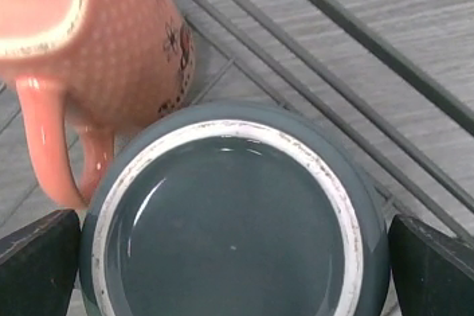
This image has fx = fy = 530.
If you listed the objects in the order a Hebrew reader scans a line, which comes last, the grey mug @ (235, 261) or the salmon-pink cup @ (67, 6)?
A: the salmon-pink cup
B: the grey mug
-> A
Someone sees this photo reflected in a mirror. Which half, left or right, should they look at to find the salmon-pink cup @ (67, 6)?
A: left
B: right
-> B
